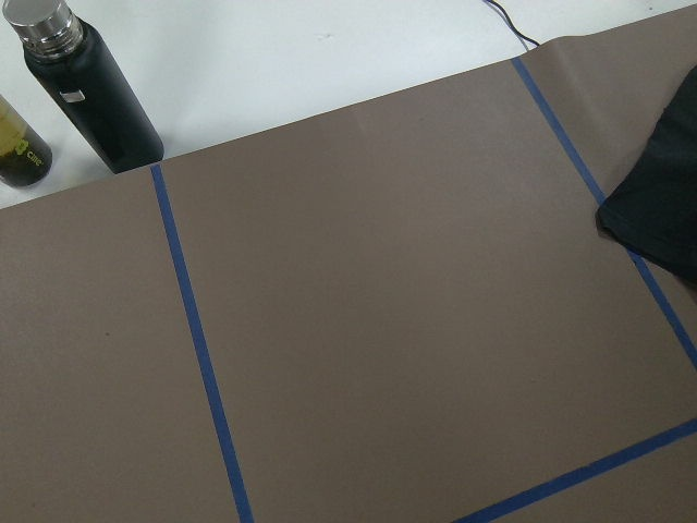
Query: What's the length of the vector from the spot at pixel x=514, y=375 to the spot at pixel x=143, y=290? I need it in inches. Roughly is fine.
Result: 13 inches.
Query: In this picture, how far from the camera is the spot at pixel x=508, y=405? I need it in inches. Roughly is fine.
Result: 17 inches.
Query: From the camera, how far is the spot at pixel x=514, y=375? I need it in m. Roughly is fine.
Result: 0.44 meters.
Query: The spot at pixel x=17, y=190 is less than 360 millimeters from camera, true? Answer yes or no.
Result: No.
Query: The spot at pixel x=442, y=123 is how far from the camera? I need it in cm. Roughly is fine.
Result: 53 centimeters.
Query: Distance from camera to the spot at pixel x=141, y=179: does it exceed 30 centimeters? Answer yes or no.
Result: Yes.
